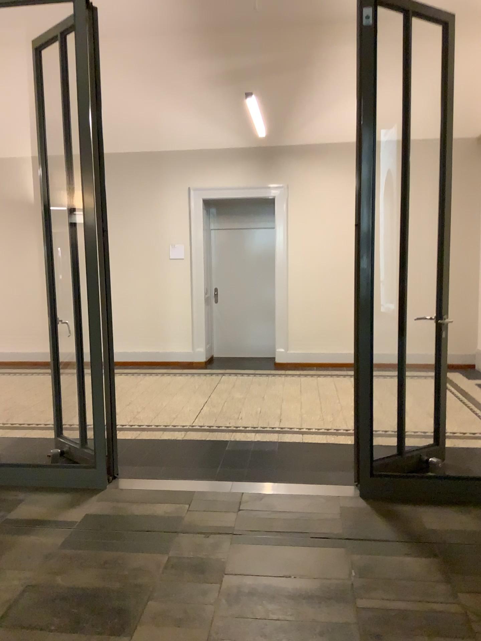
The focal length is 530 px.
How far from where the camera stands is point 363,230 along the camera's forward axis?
3.13m

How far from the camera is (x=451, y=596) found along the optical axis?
2312mm

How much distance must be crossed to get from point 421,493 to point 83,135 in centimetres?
303

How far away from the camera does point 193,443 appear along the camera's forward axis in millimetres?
4324

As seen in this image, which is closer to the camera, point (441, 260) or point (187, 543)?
point (187, 543)

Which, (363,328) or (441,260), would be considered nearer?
(363,328)

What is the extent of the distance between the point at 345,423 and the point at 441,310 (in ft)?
5.06

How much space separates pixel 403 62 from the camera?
3.29 metres

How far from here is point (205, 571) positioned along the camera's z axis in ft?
8.32

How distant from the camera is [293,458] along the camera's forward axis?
13.0 feet

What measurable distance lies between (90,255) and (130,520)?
1648mm

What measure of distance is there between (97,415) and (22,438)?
1215mm

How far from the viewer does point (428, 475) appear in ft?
11.1

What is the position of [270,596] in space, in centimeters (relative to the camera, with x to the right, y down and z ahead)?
(14, 125, 235)

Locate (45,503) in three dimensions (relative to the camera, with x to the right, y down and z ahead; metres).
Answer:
(-1.20, 1.17, 3.28)

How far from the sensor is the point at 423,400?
3.76 metres

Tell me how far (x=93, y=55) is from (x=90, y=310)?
5.14 ft

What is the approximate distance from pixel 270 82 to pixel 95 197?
2.34m

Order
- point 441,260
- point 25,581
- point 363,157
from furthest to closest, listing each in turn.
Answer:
point 441,260, point 363,157, point 25,581

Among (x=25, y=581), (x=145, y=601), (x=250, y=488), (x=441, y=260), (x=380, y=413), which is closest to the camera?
(x=145, y=601)

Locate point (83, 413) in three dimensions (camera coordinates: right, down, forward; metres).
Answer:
(-1.14, 0.72, 3.85)

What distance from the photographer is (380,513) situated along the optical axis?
10.0 feet

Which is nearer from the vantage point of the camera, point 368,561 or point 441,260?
point 368,561
